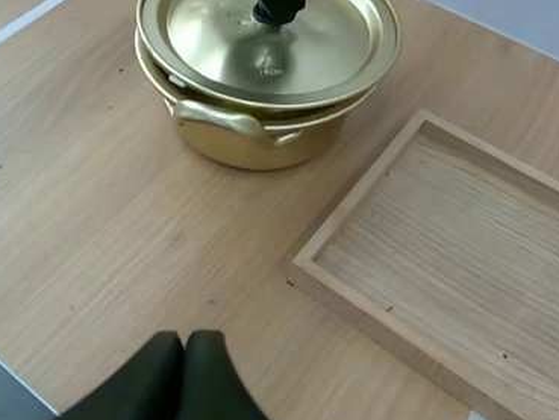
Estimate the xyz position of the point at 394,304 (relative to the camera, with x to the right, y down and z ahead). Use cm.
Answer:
(6.8, 5.6, 35.2)

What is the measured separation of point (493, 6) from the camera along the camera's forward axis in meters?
0.501

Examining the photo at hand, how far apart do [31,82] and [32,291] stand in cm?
18.1

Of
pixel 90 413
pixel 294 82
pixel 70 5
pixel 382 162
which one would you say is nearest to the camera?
pixel 90 413

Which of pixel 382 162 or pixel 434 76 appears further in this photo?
pixel 434 76

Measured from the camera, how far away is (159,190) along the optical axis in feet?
1.298

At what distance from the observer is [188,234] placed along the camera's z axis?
0.378 m

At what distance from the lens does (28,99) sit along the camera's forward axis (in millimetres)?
432

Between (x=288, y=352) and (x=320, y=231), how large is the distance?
74mm

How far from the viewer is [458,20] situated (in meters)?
0.519

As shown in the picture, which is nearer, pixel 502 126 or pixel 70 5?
pixel 502 126

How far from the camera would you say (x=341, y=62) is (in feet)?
1.221

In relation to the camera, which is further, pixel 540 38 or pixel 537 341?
pixel 540 38

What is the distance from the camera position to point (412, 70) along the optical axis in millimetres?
479

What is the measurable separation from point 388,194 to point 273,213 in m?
0.078

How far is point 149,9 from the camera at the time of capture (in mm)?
369

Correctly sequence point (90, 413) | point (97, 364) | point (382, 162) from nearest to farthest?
point (90, 413), point (97, 364), point (382, 162)

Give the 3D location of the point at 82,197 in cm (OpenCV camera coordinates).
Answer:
(-13.2, -0.8, 38.8)

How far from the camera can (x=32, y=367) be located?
1.059 feet

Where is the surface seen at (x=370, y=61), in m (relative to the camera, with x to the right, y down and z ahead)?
(0.057, -0.094, 0.371)

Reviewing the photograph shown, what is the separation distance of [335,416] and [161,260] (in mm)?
139

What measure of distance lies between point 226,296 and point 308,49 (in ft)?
0.537

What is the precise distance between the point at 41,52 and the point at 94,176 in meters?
0.138
